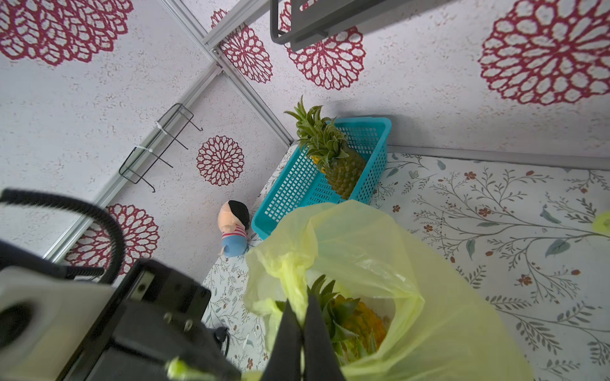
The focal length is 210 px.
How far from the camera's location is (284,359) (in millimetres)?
61

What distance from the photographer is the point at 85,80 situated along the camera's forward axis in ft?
1.726

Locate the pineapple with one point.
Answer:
(359,316)

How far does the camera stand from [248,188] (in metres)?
0.860

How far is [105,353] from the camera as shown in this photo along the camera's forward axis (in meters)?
0.125

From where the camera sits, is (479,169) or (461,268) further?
(479,169)

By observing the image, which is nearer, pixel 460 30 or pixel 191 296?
pixel 191 296

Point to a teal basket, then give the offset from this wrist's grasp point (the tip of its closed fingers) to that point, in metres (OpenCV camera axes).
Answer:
(296, 195), offset (-0.017, -0.028, 0.538)

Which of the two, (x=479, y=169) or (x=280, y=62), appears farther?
(x=280, y=62)

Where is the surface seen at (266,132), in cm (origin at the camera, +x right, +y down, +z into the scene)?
(-14.8, -20.5, 86.7)

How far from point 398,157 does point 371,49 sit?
24.3cm

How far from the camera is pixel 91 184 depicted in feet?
1.859

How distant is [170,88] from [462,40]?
0.714 metres

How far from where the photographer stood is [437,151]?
492 mm

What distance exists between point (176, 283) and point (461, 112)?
20.51 inches

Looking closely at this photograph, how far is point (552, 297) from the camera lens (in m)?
0.278

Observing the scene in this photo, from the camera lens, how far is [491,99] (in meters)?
0.368

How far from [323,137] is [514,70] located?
305 millimetres

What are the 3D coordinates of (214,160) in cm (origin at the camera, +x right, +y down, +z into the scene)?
(-31.1, -8.8, 75.8)
